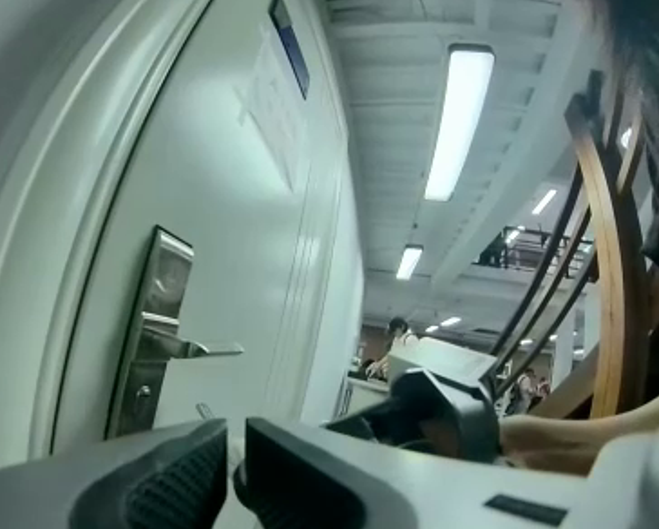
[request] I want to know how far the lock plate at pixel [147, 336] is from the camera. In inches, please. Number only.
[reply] 9.5
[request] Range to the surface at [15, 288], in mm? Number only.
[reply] 103
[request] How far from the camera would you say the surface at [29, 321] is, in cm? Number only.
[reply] 11.5
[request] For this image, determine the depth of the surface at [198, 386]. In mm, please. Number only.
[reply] 364
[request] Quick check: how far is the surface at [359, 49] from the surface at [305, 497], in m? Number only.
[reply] 1.836
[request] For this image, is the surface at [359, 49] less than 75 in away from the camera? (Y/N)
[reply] Y.
